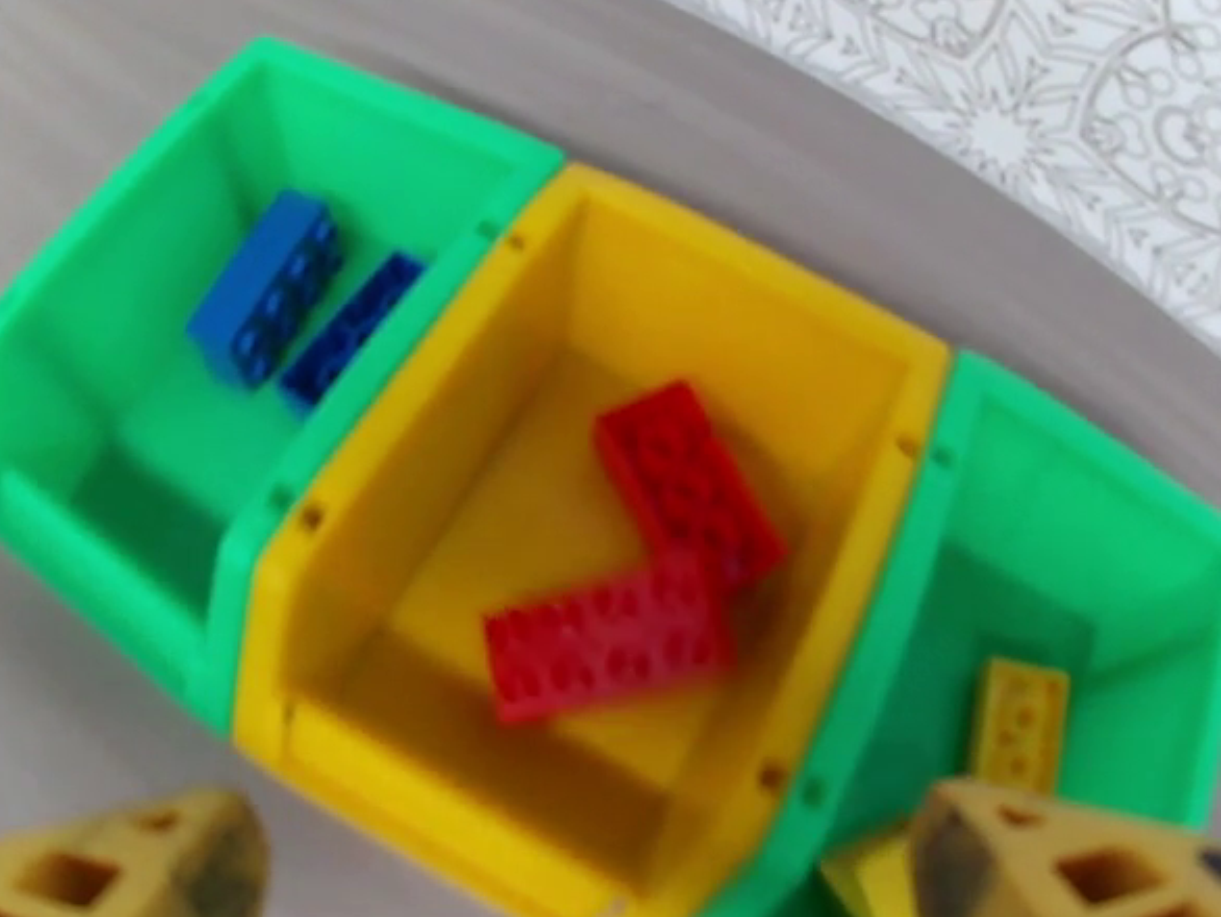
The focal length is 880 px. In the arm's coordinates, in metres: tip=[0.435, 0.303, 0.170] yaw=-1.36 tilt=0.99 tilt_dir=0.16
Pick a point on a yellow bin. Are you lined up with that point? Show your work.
Yellow bin: pixel (601, 824)
Spot straight below the gripper: (577, 852)
Gap right in the picture: about 0.009 m
Gap up in the picture: about 0.008 m
Picture right, in the arm's axes = (cos(yaw), sin(yaw)) = (cos(-1.36), sin(-1.36)) = (0.209, -0.978)
Picture up, in the arm's axes = (-sin(yaw), cos(yaw)) = (0.978, 0.209)
Move = gap right * picture right + gap up * picture up = 0.009 * (0.209, -0.978) + 0.008 * (0.978, 0.209) = (0.010, -0.007) m
New position = tip + move = (0.435, 0.303) + (0.010, -0.007) = (0.445, 0.296) m
Length of the move = sqrt(0.010^2 + (-0.007)^2) = 0.012 m
Lined up (within 0.02 m)? 0.012 < 0.02, so yes
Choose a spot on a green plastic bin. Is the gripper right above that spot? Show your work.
Green plastic bin: pixel (138, 480)
Spot straight below the gripper: (577, 852)
Gap right in the picture: about -0.147 m
Gap up in the picture: about 0.109 m
Picture right, in the arm's axes = (cos(yaw), sin(yaw)) = (cos(-1.36), sin(-1.36)) = (0.209, -0.978)
Picture up, in the arm's axes = (-sin(yaw), cos(yaw)) = (0.978, 0.209)
Move = gap right * picture right + gap up * picture up = -0.147 * (0.209, -0.978) + 0.109 * (0.978, 0.209) = (0.076, 0.167) m
New position = tip + move = (0.435, 0.303) + (0.076, 0.167) = (0.511, 0.470) m
Length of the move = sqrt(0.076^2 + 0.167^2) = 0.183 m
Lined up (within 0.02 m)? 0.183 >= 0.02, so no
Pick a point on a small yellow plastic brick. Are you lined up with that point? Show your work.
Small yellow plastic brick: pixel (1024, 697)
Spot straight below the gripper: (577, 852)
Gap right in the picture: about 0.143 m
Gap up in the picture: about 0.037 m
Picture right, in the arm's axes = (cos(yaw), sin(yaw)) = (cos(-1.36), sin(-1.36)) = (0.209, -0.978)
Picture up, in the arm's axes = (-sin(yaw), cos(yaw)) = (0.978, 0.209)
Move = gap right * picture right + gap up * picture up = 0.143 * (0.209, -0.978) + 0.037 * (0.978, 0.209) = (0.066, -0.132) m
New position = tip + move = (0.435, 0.303) + (0.066, -0.132) = (0.501, 0.171) m
Length of the move = sqrt(0.066^2 + (-0.132)^2) = 0.148 m
Lined up (within 0.02 m)? 0.148 >= 0.02, so no
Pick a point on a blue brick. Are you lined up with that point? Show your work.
Blue brick: pixel (288, 257)
Spot straight below the gripper: (577, 852)
Gap right in the picture: about -0.095 m
Gap up in the picture: about 0.177 m
Picture right, in the arm's axes = (cos(yaw), sin(yaw)) = (cos(-1.36), sin(-1.36)) = (0.209, -0.978)
Picture up, in the arm's axes = (-sin(yaw), cos(yaw)) = (0.978, 0.209)
Move = gap right * picture right + gap up * picture up = -0.095 * (0.209, -0.978) + 0.177 * (0.978, 0.209) = (0.153, 0.130) m
New position = tip + move = (0.435, 0.303) + (0.153, 0.130) = (0.588, 0.433) m
Length of the move = sqrt(0.153^2 + 0.130^2) = 0.201 m
Lined up (within 0.02 m)? 0.201 >= 0.02, so no
